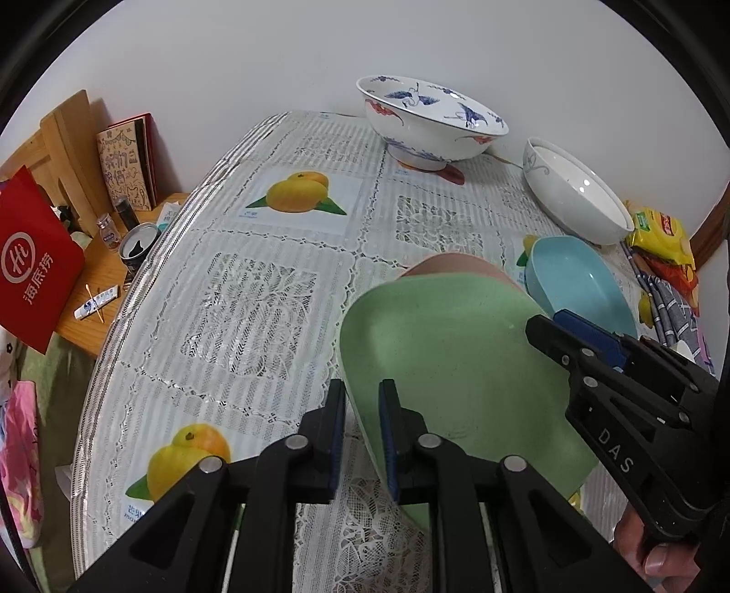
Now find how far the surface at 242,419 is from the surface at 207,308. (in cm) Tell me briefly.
Best guess: 7.9 cm.
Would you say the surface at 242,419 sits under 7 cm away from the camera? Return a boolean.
False
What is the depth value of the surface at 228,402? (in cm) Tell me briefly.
About 14.4 cm.
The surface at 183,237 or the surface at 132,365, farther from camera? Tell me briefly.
The farther one is the surface at 183,237.
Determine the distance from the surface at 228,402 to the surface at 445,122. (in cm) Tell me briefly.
Roughly 27.1 cm in a straight line.
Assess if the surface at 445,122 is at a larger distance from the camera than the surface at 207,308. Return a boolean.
True
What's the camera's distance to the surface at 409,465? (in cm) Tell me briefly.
That's 7.0 cm.
